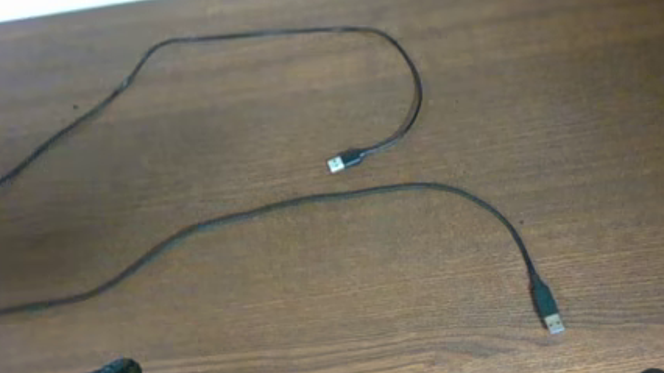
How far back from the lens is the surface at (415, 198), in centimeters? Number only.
45.0
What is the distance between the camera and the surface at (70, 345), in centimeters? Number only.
44.8
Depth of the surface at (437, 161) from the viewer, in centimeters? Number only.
46.0
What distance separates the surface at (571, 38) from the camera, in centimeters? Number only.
48.9
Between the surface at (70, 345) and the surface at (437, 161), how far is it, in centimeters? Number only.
35.3
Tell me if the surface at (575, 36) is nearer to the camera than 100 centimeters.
yes
